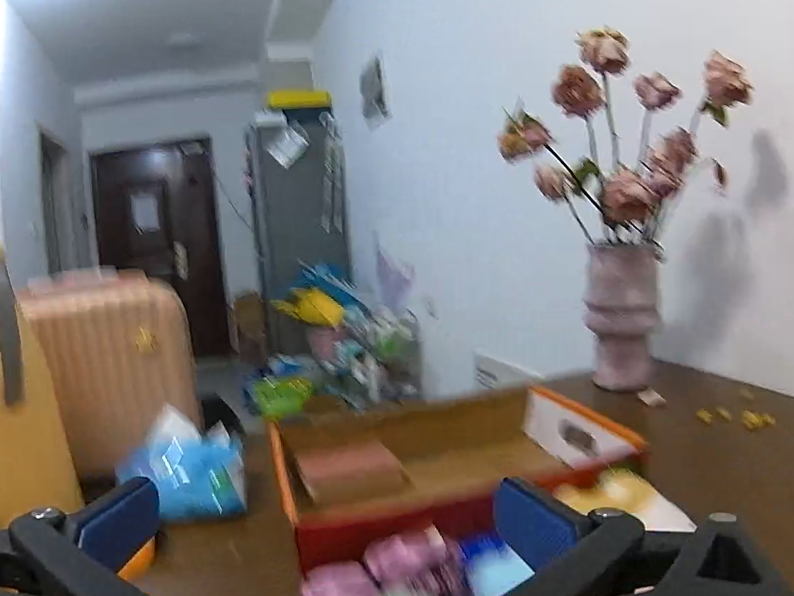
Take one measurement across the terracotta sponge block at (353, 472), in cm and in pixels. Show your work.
Physical span ~ 10.7 cm
Opposite edges: (301, 481), (401, 465)
Span in the image = sqrt((401 - 301)**2 + (481 - 465)**2) = 101 px
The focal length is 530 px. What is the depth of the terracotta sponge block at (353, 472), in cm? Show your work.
Distance = focal length * physical span / span in the image = 530 * 10.7 / 101 = 56.1 cm
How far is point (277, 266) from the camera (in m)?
3.23
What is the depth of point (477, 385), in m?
1.82
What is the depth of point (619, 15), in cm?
81.3
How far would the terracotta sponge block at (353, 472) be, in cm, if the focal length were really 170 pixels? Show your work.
Distance = focal length * physical span / span in the image = 170 * 10.7 / 101 = 18.0 cm
